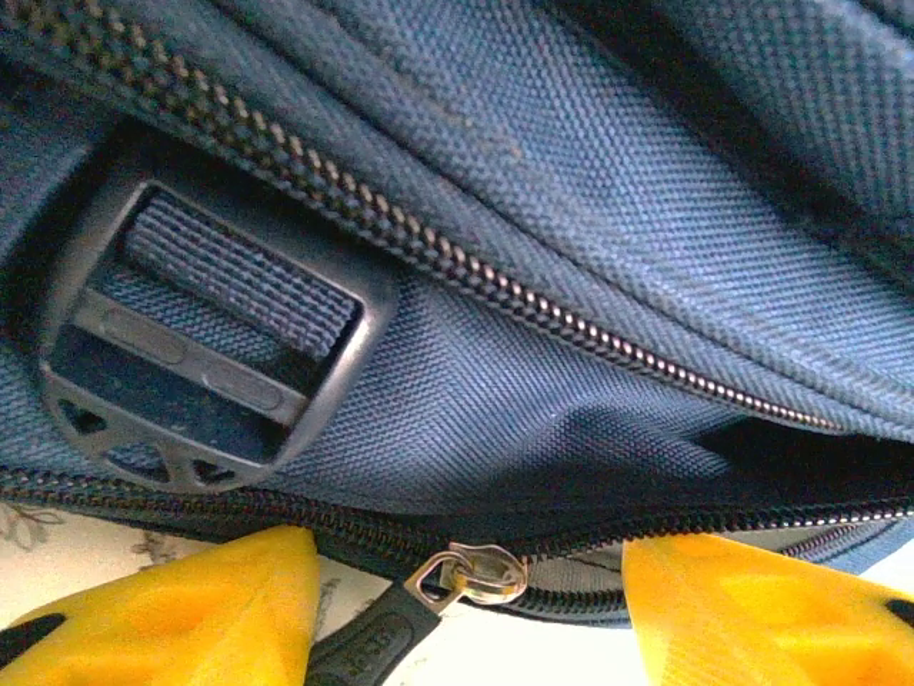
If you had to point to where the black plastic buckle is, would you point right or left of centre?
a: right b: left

b

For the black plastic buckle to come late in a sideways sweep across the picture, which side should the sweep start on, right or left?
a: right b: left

a

